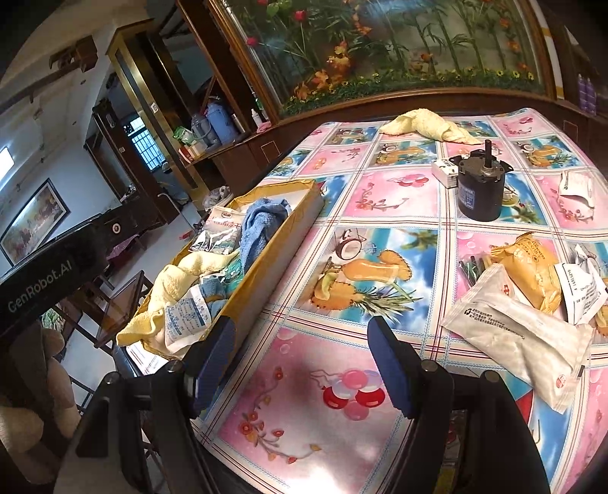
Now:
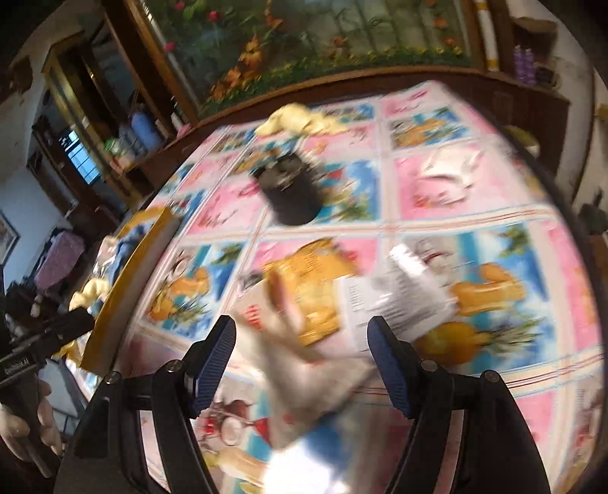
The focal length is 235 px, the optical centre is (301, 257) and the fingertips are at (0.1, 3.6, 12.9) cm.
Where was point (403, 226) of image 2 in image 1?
[564, 232]
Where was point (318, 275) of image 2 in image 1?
[543, 260]
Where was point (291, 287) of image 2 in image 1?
[531, 269]
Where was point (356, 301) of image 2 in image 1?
[574, 282]
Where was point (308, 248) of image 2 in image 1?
[525, 238]
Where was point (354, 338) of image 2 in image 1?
[574, 312]
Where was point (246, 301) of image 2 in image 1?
[496, 281]
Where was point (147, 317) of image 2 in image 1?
[305, 305]
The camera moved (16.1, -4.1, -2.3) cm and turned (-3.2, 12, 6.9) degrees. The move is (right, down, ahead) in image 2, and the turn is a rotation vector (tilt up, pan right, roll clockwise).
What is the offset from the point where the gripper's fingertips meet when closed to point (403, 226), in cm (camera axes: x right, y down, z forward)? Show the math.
Same point in image 1: (564, 232)
Lens distortion: too large to triangulate
Estimated depth ≈ 20.9 cm
Right of the camera ≈ 9.8 cm
Down from the camera ≈ -3.0 cm
Offset = (right, down, depth) - fingertips = (9.8, -3.0, 20.9) - (0.1, 3.6, 12.9) = (9.7, -6.6, 8.0) cm
Between the fingers? no
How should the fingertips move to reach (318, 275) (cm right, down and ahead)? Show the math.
Same point in image 1: (543, 260)
Lens distortion: too large to triangulate
Estimated depth ≈ 17.6 cm
Right of the camera = (x - centre x) × depth / focal length = (318 - 301) × 17.6 / 235 = 1.3 cm
Down from the camera = (y - centre y) × depth / focal length = (275 - 257) × 17.6 / 235 = 1.3 cm
Offset = (right, down, depth) - fingertips = (1.3, 1.3, 17.6) - (0.1, 3.6, 12.9) = (1.2, -2.3, 4.7) cm
Between the fingers? no
